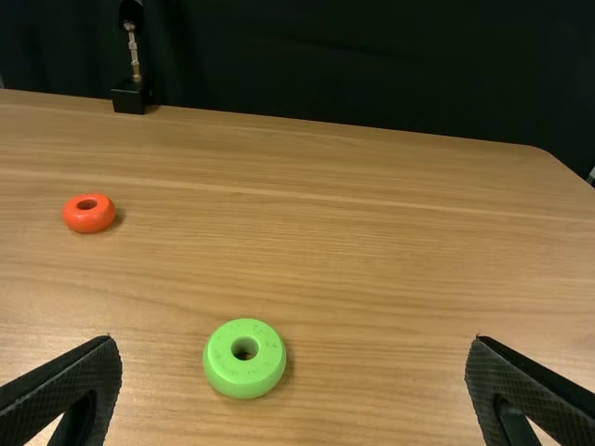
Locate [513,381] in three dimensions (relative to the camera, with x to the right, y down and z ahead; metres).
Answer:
(0.046, 0.033, 0.074)

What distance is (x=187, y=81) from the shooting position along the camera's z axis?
0.59 meters

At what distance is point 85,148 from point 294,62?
339mm

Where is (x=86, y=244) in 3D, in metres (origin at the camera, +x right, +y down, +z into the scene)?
(-0.180, 0.018, 0.316)

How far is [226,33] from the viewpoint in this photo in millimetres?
561

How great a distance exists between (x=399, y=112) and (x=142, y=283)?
1.685 ft

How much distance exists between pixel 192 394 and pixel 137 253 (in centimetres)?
14.3

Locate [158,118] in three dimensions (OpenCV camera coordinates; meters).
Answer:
(-0.201, -0.161, 0.543)

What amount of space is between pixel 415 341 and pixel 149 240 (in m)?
0.24

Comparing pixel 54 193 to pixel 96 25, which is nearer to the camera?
pixel 54 193

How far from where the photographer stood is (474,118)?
624mm

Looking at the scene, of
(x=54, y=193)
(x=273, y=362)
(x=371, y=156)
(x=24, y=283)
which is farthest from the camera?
(x=371, y=156)

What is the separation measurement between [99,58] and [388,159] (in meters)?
0.48

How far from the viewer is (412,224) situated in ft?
1.30

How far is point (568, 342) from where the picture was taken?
0.945ft

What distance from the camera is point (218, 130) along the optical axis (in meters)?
0.53

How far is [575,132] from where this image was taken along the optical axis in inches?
24.75

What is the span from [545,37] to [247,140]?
486mm

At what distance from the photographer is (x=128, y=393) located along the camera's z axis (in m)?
0.22

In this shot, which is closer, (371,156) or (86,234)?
(86,234)

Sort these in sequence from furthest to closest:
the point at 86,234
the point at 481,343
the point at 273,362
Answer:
the point at 86,234, the point at 273,362, the point at 481,343

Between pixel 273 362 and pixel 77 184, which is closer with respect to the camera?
pixel 273 362

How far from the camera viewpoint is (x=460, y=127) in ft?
2.08
